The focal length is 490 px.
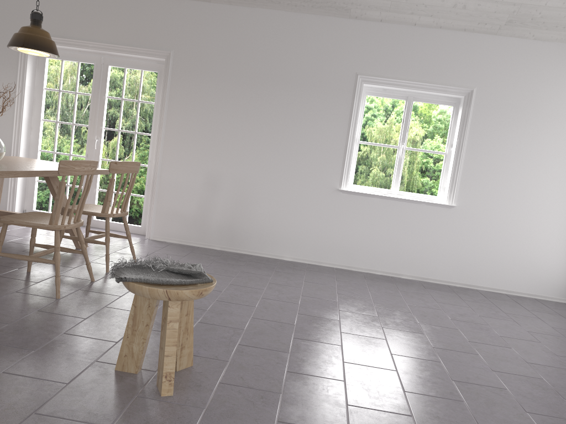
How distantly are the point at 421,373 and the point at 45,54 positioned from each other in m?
3.93

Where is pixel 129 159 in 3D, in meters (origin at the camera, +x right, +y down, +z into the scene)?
(-1.79, -0.61, 5.69)

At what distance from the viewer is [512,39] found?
500 centimetres

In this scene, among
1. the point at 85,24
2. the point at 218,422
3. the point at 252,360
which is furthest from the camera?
the point at 85,24

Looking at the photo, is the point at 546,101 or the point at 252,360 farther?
the point at 546,101

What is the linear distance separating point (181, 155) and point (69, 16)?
1956 millimetres

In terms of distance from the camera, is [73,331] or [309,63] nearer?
[73,331]

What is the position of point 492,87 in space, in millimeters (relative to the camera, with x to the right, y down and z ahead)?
(2167, -1288, 5063)

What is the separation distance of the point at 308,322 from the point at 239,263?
1.70m

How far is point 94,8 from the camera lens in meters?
5.35

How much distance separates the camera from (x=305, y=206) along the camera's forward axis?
17.5 ft

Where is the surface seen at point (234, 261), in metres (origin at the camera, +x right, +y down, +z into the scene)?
(-0.49, 0.51, 4.96)

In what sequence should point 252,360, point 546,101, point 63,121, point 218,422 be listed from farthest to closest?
1. point 63,121
2. point 546,101
3. point 252,360
4. point 218,422

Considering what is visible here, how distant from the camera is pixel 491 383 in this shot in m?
2.75

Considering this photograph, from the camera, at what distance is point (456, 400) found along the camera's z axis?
2483 millimetres

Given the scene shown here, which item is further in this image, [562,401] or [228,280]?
[228,280]

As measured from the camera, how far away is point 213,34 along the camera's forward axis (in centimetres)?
526

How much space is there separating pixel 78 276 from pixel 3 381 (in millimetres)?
1697

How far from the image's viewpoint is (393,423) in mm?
2159

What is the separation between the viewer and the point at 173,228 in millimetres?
5495

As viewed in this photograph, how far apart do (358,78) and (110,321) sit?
3555 millimetres

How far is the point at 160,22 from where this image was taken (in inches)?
209

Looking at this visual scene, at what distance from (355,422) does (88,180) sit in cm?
237
